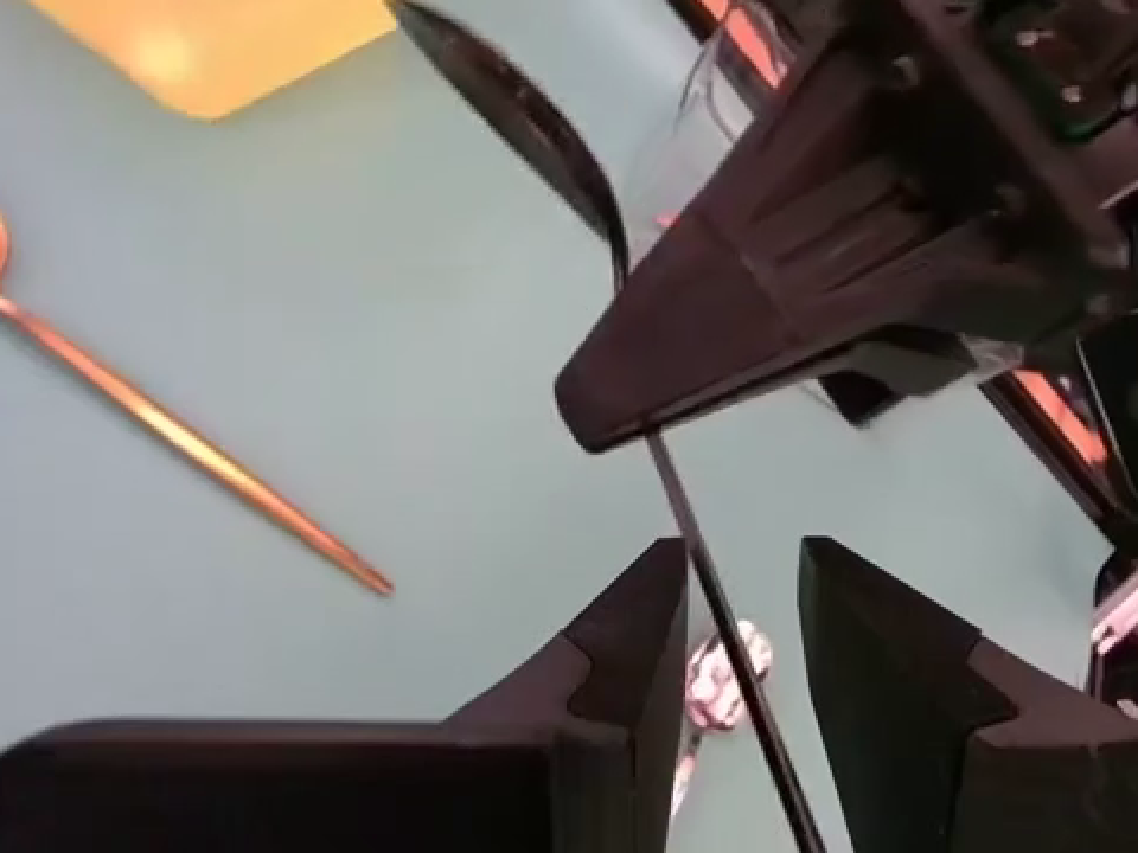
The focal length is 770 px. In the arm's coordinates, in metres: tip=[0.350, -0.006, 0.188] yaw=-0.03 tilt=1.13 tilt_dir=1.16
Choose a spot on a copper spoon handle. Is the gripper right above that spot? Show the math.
Copper spoon handle: pixel (136, 403)
Where the gripper would land: (309, 797)
Offset right in the picture ≈ -0.087 m
Offset up in the picture ≈ 0.106 m
Picture right, in the arm's axes = (cos(yaw), sin(yaw)) = (cos(-0.03), sin(-0.03)) = (1.000, -0.030)
Picture up, in the arm's axes = (-sin(yaw), cos(yaw)) = (0.030, 1.000)
Move = offset right · picture right + offset up · picture up = -0.087 · (1.000, -0.030) + 0.106 · (0.030, 1.000) = (-0.084, 0.109) m
Goal = tip + move = (0.350, -0.006) + (-0.084, 0.109) = (0.266, 0.103) m
Length of the move = √((-0.084)² + 0.109²) = 0.138 m
Lined up (within 0.02 m)? 0.138 ≥ 0.02, so no
